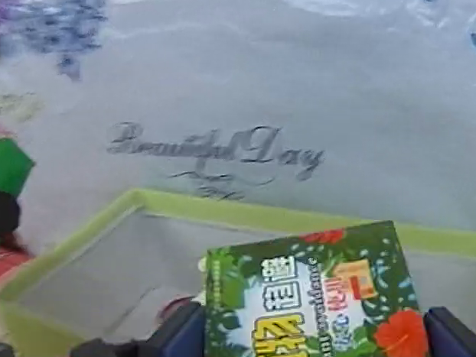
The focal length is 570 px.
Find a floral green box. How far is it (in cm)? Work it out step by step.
Position in the image: (313, 322)
Opposite edges: (206, 351), (421, 318)
Size in pixels = √((421 − 206)² + (351 − 318)²) = 218 px
Actual size ≈ 5.3 cm
Depth = focal length × actual size ÷ size in pixels = 570 × 5.3 ÷ 218 = 13.9 cm
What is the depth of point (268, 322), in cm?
13.8
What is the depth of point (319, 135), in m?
0.365
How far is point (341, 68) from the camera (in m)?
0.344
